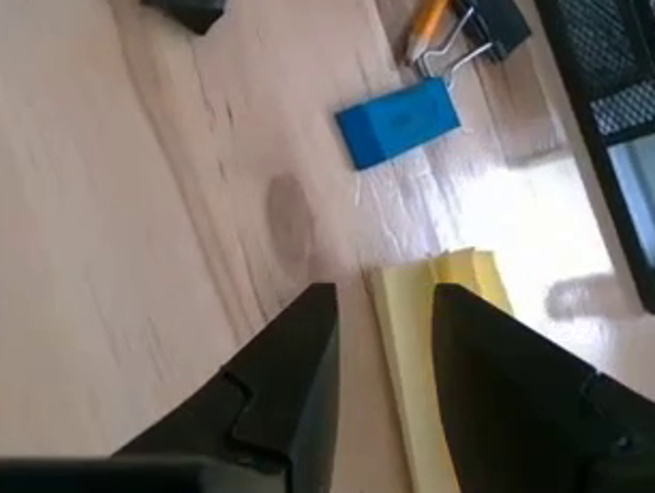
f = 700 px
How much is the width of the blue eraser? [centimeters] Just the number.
2.0
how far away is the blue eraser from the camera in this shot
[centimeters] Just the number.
22.0
